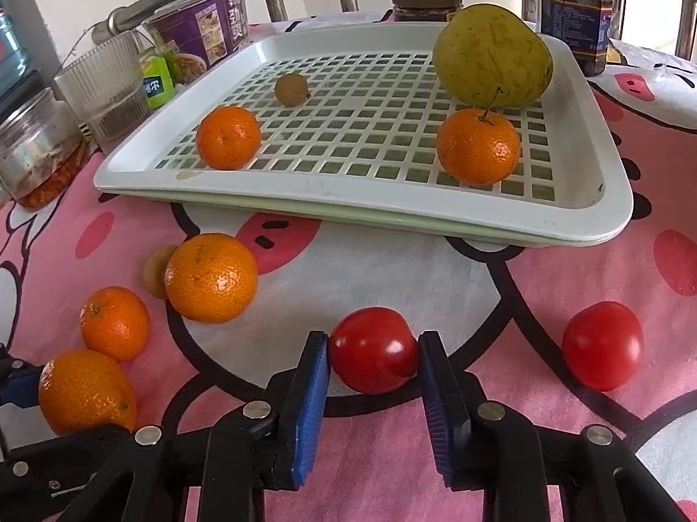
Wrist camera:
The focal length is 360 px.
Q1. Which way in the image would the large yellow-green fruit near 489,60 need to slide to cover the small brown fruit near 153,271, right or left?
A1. left

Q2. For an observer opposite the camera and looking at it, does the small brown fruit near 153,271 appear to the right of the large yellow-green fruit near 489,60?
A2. yes

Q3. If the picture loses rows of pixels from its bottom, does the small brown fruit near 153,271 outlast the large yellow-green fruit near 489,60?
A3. no

